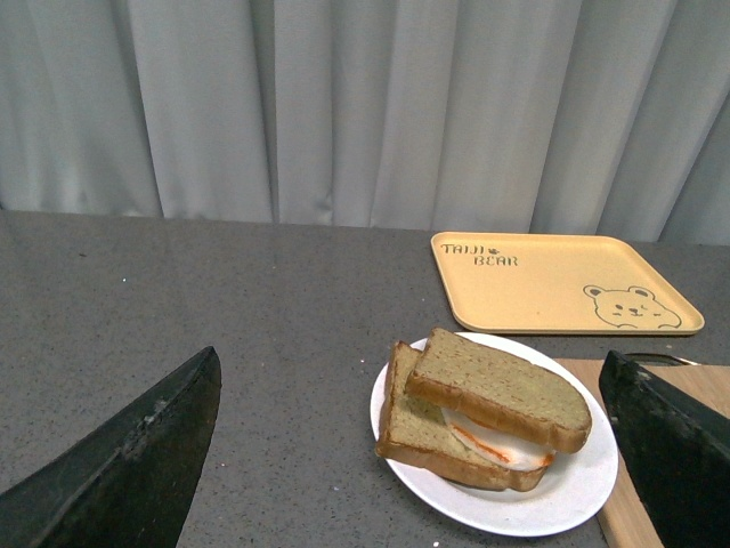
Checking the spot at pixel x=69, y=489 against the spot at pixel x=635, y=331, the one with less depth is the spot at pixel x=69, y=489.
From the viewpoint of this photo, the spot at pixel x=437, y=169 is 0.669 m away.
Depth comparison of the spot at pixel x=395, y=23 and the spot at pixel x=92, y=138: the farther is the spot at pixel x=92, y=138.
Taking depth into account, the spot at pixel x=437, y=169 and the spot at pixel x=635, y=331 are 0.337 m apart.
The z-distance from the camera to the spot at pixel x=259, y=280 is 0.593 m.
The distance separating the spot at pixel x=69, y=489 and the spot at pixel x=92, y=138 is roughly 0.727 m.
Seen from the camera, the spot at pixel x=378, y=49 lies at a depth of 0.588 m.
